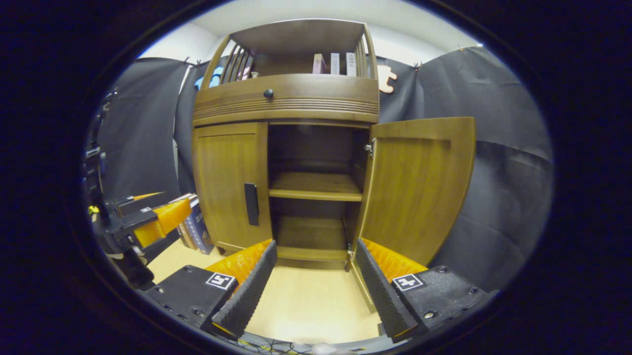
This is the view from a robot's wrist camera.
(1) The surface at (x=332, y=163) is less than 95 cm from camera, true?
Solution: Yes
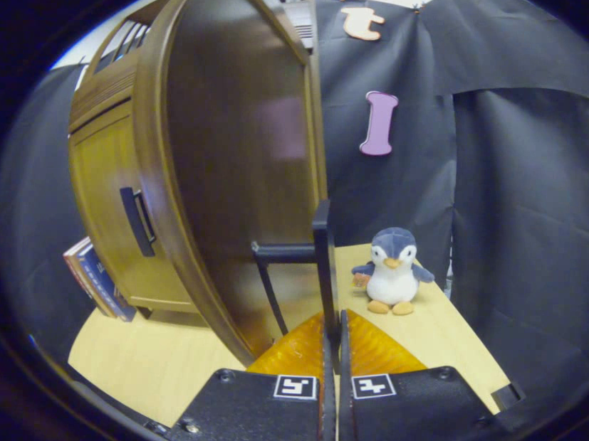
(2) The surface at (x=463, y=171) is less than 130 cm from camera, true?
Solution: Yes
